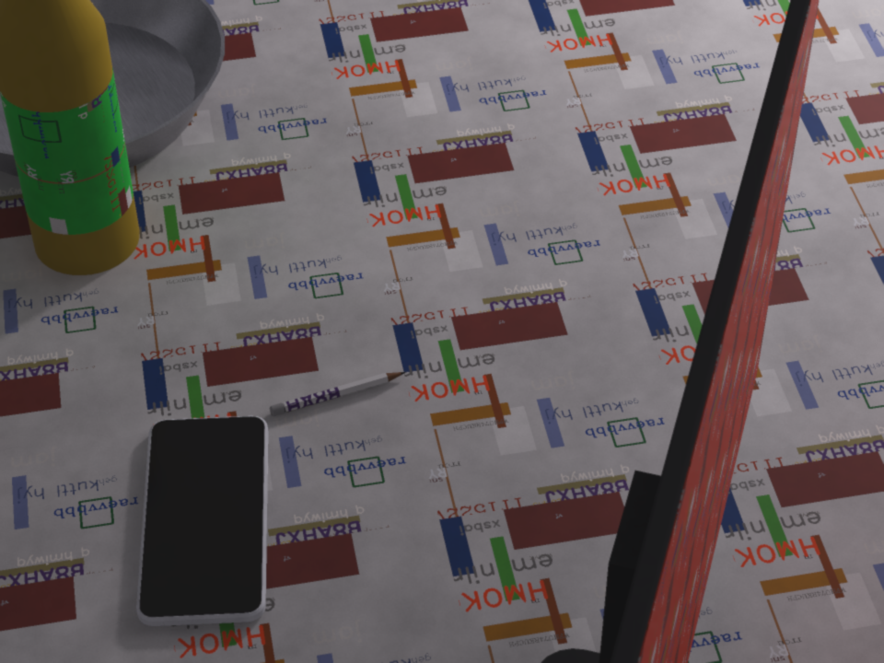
Between the point at (236, 234) and the point at (206, 518), the lens is nearest to the point at (206, 518).
Between the point at (786, 122) and the point at (828, 159), the lens is nearest to the point at (786, 122).
Between the point at (559, 17) and the point at (509, 568), the lens is nearest to the point at (509, 568).
The actual distance between the phone at (204, 522) and the pencil at (332, 393) is close to 0.13 m.
The z-distance from the camera to the pencil at (332, 393) is 1.28 m.
The range from the camera to the phone at (204, 522) is 1.20 m.
Along the camera's viewing axis, the point at (168, 531) is 1.20 m out.
The distance from the point at (559, 17) to the point at (786, 122) is 0.71 m.
